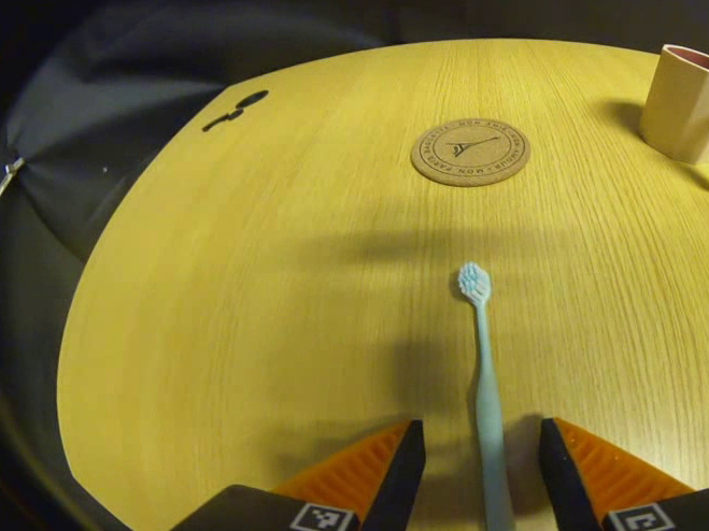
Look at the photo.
How far is the pale toothbrush at 485,413 from where the picture was taken (cm)?
12.8 cm
Can you see whether the round cork coaster at 470,152 or the surface at 617,210 is farther from the camera?
The round cork coaster at 470,152
How far back from the lens is the beige cup at 693,115 (cm)?
13.2 cm
Compute the norm of the vector from the pale toothbrush at 485,413 to the beige cup at 693,115. Report lengths in cm.
26.8 cm
